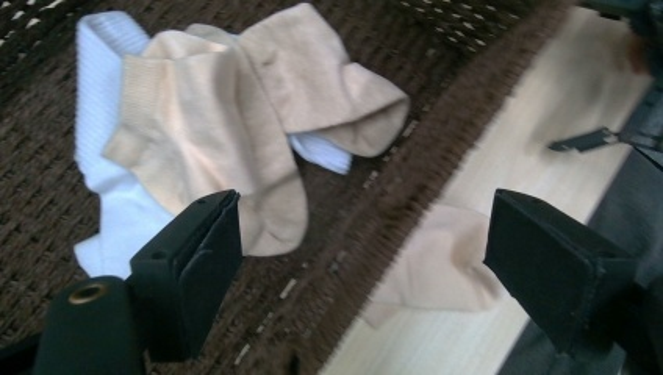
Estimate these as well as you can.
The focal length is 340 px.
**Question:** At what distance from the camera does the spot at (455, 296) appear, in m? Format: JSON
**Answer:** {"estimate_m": 0.258}

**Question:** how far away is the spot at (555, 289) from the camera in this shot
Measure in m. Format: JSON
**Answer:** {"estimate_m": 0.072}

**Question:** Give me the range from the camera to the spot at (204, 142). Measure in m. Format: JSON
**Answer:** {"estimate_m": 0.189}

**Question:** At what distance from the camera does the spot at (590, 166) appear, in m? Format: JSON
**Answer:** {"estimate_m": 0.282}

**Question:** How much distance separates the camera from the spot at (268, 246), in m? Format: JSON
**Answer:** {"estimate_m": 0.230}

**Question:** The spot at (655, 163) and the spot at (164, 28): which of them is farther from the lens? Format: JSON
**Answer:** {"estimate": "spot at (655, 163)"}

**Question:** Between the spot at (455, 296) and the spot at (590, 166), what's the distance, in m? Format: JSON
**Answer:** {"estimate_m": 0.160}

